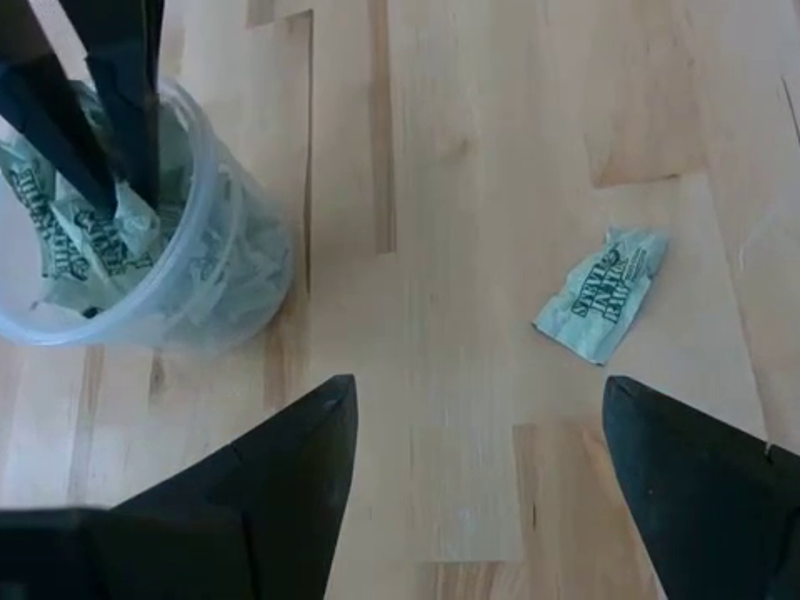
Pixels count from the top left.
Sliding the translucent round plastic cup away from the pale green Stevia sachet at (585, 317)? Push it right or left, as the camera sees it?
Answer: Left
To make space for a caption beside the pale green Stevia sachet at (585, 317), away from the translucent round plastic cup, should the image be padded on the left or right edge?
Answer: Right
